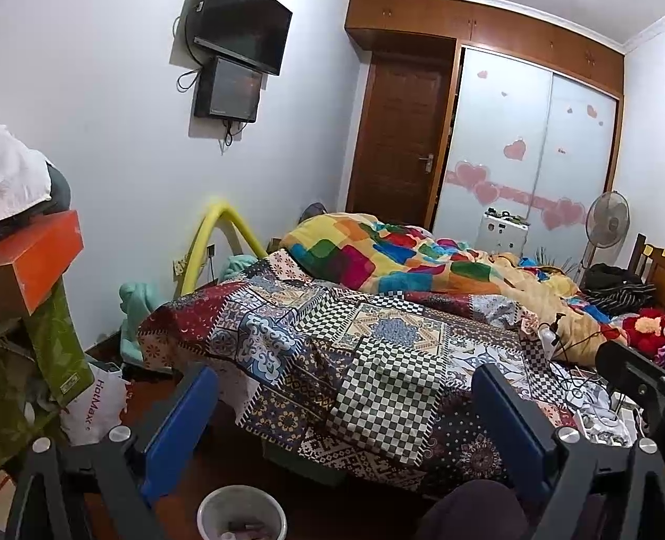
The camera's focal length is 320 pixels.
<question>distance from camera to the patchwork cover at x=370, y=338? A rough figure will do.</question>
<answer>28 inches.</answer>
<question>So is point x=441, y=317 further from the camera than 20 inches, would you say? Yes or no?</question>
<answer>Yes.</answer>
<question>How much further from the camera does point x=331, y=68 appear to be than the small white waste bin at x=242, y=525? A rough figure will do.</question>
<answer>69 inches.</answer>
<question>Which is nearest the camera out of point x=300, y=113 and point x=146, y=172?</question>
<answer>Point x=146, y=172.</answer>
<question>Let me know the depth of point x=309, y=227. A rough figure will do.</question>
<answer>50 inches.</answer>
